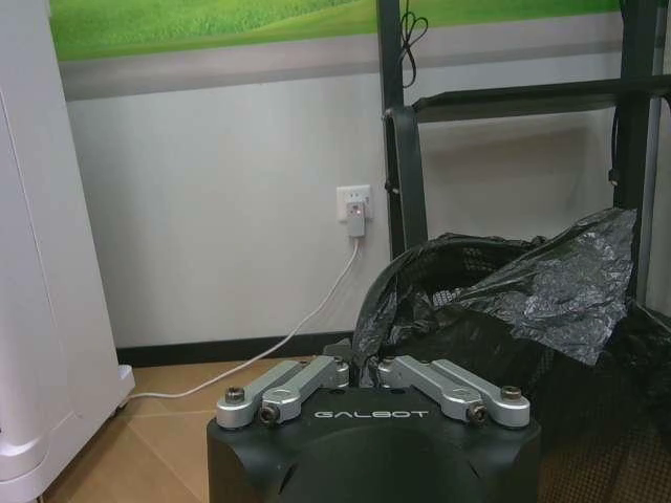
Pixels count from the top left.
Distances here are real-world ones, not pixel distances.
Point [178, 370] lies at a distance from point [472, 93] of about 36.8 inches.
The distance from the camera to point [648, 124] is 34.0 inches.
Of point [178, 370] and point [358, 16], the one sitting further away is point [178, 370].
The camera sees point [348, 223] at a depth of 39.5 inches.
